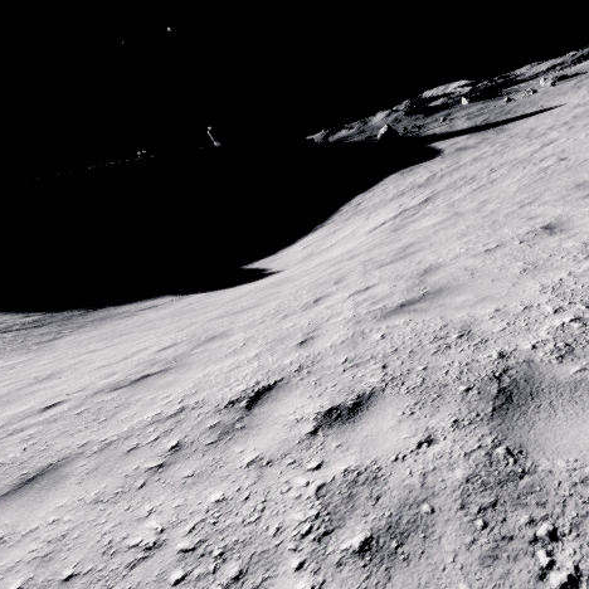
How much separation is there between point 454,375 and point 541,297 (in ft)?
5.36

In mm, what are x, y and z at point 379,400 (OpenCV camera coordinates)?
(647, 805, 3163)

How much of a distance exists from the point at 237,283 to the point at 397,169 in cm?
3739

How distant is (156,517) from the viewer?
8.71 feet

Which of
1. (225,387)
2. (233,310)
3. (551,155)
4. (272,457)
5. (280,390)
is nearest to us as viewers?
(272,457)

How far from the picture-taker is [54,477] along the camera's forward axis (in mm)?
3709

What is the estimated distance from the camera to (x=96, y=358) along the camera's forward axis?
977 centimetres

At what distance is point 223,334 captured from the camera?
789 centimetres

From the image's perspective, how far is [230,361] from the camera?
556 centimetres

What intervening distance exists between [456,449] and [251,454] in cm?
142

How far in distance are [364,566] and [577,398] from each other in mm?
1611

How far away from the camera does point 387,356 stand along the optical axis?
3887 millimetres

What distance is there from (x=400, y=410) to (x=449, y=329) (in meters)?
1.43

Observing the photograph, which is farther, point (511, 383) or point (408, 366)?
point (408, 366)

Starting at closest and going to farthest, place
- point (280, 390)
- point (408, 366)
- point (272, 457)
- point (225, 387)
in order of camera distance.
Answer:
1. point (272, 457)
2. point (408, 366)
3. point (280, 390)
4. point (225, 387)

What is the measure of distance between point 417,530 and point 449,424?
0.83m

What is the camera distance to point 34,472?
3.94m

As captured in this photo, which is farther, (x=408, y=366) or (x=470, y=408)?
(x=408, y=366)

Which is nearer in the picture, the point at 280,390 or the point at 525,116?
the point at 280,390

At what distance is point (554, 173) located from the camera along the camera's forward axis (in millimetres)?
13186

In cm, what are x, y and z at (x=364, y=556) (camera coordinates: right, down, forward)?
(31, 118, 191)

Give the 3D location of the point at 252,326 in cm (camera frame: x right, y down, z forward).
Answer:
(-80, 59, 764)

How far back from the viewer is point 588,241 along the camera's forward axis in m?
5.36
